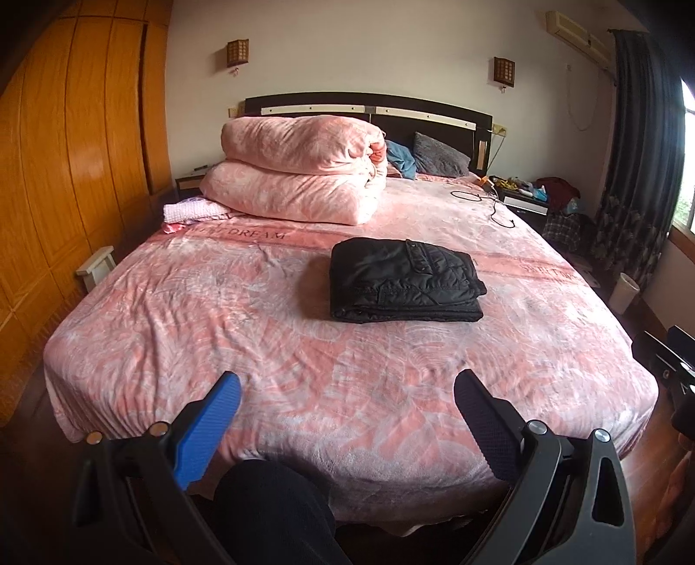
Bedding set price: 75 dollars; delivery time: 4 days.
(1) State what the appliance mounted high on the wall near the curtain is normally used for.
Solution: It is an air conditioner, normally used to cool or heat the air in a room.
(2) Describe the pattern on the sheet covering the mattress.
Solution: It has a pale, leaf-like pattern on a pink background.
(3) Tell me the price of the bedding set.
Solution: The bedding set costs 75 dollars.
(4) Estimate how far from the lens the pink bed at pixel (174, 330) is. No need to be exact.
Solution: 46 cm
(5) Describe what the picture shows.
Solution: A bedroom with a large bed in pink bedding, a folded duvet and a folded black garment on top, a wooden wardrobe on the left and a dark curtain by a window on the right, with gripper jaws in the foreground.
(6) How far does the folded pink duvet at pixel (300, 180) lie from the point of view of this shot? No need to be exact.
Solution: 84 cm
